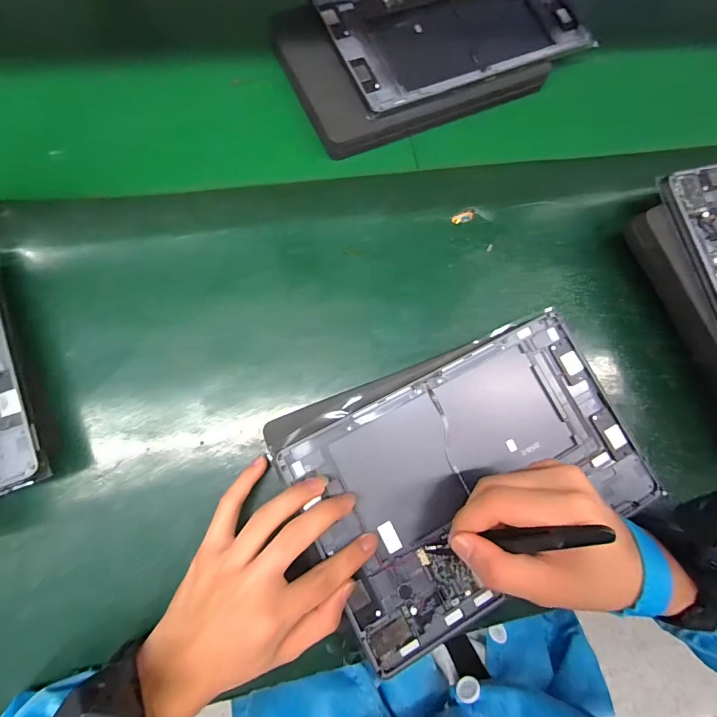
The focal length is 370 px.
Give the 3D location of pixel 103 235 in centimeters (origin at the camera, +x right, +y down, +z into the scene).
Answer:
(-21.6, -10.4, 31.5)

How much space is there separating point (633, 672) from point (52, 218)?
1.52 m

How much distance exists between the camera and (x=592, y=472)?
0.959 ft

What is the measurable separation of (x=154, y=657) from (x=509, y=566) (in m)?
0.22

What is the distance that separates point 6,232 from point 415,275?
0.33m

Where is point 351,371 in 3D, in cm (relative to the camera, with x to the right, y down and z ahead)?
(-0.6, 1.1, 30.9)

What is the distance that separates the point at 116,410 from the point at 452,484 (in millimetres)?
262

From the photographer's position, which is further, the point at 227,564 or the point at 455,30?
the point at 455,30

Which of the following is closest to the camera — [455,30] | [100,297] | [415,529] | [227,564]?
[227,564]

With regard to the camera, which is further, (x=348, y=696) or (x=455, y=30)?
(x=455, y=30)

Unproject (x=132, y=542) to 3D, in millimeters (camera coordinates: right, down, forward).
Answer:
(-171, 139, 282)

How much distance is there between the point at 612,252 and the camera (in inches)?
13.99

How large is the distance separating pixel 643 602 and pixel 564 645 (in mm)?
283

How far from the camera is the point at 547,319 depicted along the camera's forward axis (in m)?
0.31

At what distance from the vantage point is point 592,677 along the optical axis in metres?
0.41

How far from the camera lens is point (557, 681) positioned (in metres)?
0.38

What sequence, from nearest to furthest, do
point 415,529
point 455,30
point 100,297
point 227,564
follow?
point 227,564, point 415,529, point 100,297, point 455,30

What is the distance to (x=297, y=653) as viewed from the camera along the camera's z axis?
230mm

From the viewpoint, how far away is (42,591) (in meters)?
0.27

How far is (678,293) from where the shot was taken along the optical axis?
0.31 metres

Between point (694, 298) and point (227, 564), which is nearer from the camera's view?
point (227, 564)

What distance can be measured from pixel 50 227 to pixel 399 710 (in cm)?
50.8

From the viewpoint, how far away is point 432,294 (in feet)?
1.09
